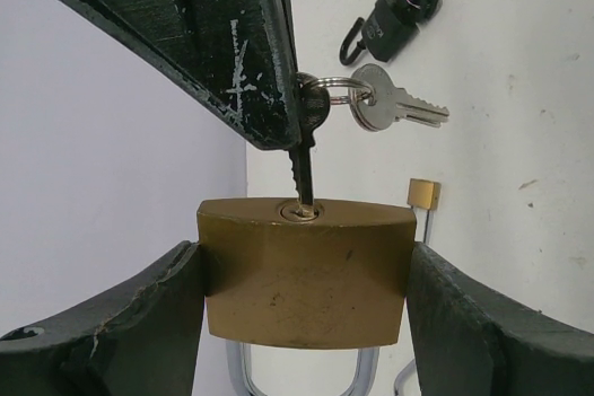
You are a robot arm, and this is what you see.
In 'the key seen at x=313, y=110 is ___ the camera than the black padlock seen at x=389, y=29', which phrase, closer to or farther from, would make the sentence wrong? Answer: Farther from.
Which way, right or left in the image, would the black padlock seen at x=389, y=29 be shoved if the brass padlock seen at x=298, y=281 were pushed straight into it? Answer: Right.
Which direction word would guide someone correctly about where the black padlock seen at x=389, y=29 is relative to the brass padlock seen at x=298, y=281, left or right? Answer: Right.
Under the rule 'ignore the brass padlock seen at x=298, y=281 unless it is the nearer of it and the black padlock seen at x=389, y=29 to the lens', is the brass padlock seen at x=298, y=281 ignored? Answer: No.
